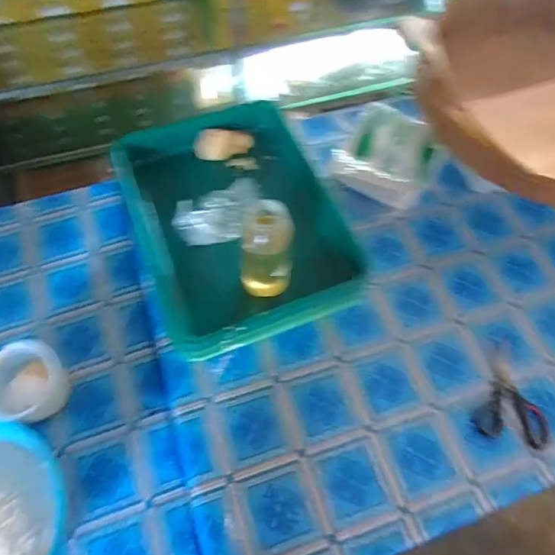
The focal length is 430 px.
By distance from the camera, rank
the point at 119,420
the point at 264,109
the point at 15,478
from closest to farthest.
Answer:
1. the point at 15,478
2. the point at 119,420
3. the point at 264,109

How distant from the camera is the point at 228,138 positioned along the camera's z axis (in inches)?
27.20

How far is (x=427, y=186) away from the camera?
27.81 inches

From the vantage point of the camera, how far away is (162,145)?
653mm

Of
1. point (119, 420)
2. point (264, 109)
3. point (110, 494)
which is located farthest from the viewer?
point (264, 109)

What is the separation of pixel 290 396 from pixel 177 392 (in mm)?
154

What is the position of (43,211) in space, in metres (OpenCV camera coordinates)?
(-0.412, -0.117, 0.759)

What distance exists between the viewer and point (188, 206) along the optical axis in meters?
0.57

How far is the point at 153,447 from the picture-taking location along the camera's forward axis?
0.58 meters

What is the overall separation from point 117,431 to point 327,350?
0.31 m

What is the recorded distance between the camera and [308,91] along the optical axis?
4.855 feet

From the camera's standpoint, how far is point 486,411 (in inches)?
22.38

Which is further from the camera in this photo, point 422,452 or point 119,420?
point 119,420

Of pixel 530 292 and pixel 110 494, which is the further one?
pixel 530 292

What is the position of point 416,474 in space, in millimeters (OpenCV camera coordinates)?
(173, 245, 534)

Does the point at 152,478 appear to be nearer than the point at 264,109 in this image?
Yes

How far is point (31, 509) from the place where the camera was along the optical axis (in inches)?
18.90

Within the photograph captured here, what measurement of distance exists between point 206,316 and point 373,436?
0.881 ft

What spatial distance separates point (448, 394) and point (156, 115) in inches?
49.06

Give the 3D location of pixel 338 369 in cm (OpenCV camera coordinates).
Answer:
(8.5, 12.8, 59.6)

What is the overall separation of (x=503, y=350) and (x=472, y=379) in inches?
2.71

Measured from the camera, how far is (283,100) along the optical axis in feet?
4.77

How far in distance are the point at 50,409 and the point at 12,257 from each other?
28.7 centimetres
